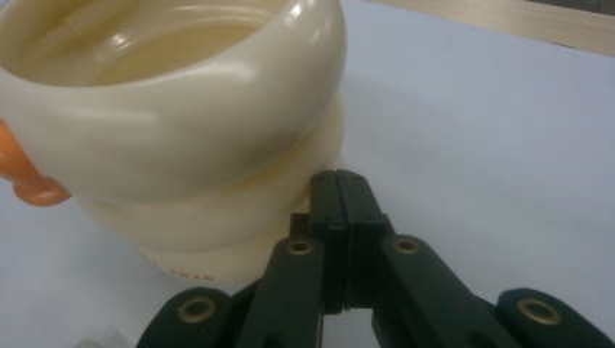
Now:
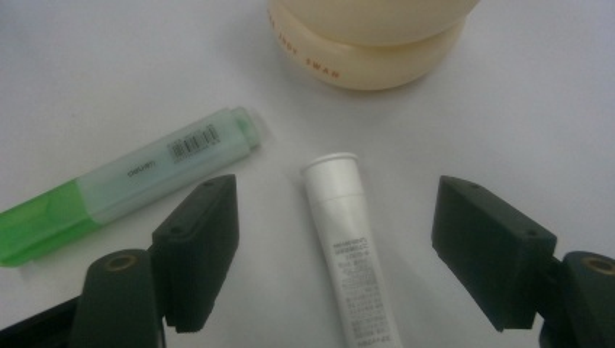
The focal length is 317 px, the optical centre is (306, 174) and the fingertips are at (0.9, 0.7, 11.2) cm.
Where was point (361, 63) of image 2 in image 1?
[233, 259]
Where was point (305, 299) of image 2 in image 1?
out of view
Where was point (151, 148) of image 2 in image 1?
out of view
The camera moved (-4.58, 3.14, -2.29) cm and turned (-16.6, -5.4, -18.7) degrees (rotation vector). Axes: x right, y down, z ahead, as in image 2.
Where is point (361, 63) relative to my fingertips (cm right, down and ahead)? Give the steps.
In image 1: (233, 259)
Lens distortion: small
With the camera's turn undone = (233, 259) rotated by (16.6, 5.4, 18.7) degrees = (257, 144)
Disparity in x = 257 - 361 = -104 px
Pixels from centre = 257 - 306 = -49 px
Depth = (focal length · move right - pixels from centre · move ahead) / disparity = (317 · (-4.58) - (-49) · (-2.29)) / (-104) = (-1451.86 - 112.21) / (-104) = -1564.07 / (-104) = 15.0 cm
Right of the camera = (x - centre x) · depth / focal length = (361 - 306) · 15.0 / 317 = 2.6 cm
Down from the camera = (y - centre y) · depth / focal length = (63 - 174) · 15.0 / 317 = -5.3 cm
From the fingertips = (right, down, depth) - fingertips = (2.6, -5.3, 15.0) - (0.9, 0.7, 11.2) = (1.7, -6.0, 3.8) cm
Would closing now pinch that exact spot? no
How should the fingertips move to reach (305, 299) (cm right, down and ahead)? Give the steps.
In image 1: out of view, so can't triangulate
Depth ≈ 13.6 cm
Right of the camera = (x - centre x) · depth / focal length = (305 - 306) · 13.6 / 317 = 0.0 cm
Down from the camera = (y - centre y) · depth / focal length = (299 - 174) · 13.6 / 317 = 5.4 cm
From the fingertips = (right, down, depth) - fingertips = (0.0, 5.4, 13.6) - (0.9, 0.7, 11.2) = (-0.9, 4.7, 2.4) cm
Would closing now pinch that exact spot? no
